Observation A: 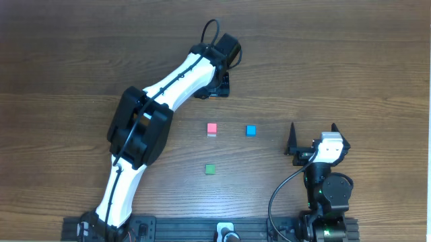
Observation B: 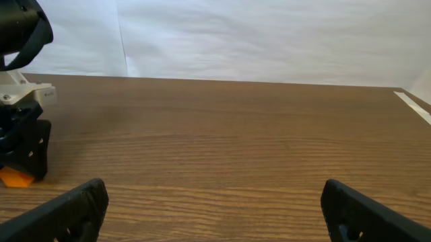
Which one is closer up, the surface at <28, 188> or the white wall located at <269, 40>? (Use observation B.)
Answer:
The surface at <28, 188>.
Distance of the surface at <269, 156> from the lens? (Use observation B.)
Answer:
About 14.4 inches.
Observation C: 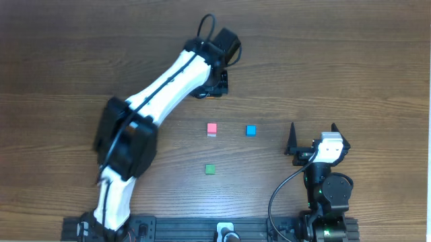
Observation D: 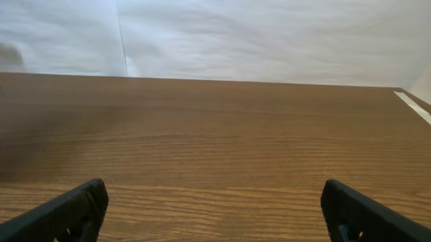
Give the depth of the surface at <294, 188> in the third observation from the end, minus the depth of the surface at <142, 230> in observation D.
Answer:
2.5 inches.
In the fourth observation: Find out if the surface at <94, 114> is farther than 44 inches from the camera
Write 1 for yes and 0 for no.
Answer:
0
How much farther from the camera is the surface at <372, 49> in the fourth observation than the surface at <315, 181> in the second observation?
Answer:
9.5 inches.
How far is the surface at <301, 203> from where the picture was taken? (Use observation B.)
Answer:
About 11.5 inches.
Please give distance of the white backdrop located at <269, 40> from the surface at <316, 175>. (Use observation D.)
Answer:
About 14.4 inches.
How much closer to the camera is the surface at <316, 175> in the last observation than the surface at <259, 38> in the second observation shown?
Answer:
8.6 inches.
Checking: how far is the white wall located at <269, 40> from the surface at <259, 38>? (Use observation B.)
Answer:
About 1.1 inches.
